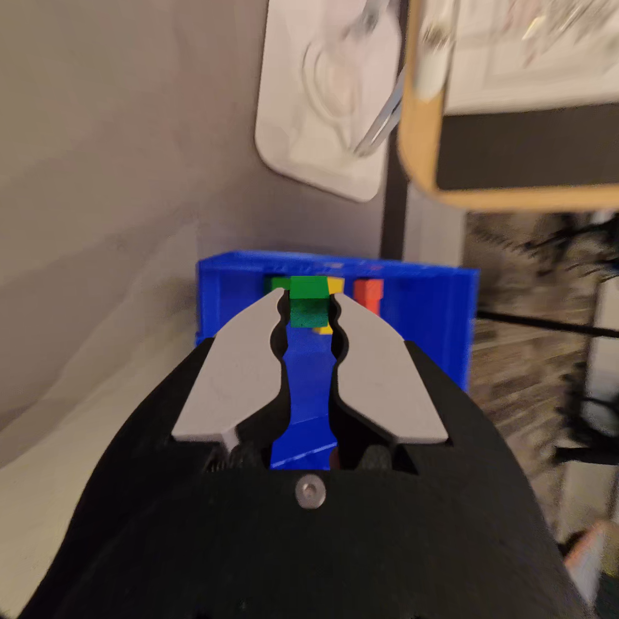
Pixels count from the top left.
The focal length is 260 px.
Seen from the camera, the surface at (x=34, y=94) lies at a depth of 0.184 m.
Looking through the camera, the blue box @ (x=465, y=335) is about 0.310 m away.
The surface at (x=118, y=288) sits 0.222 m from the camera.
From the camera's viewpoint, the closer of the surface at (x=36, y=272) and the surface at (x=178, y=98) is the surface at (x=36, y=272).
The Euclidean distance from the blue box @ (x=465, y=335) to the surface at (x=474, y=36) measures 0.265 m.
The surface at (x=32, y=265) lies at roughly 0.194 m from the camera.
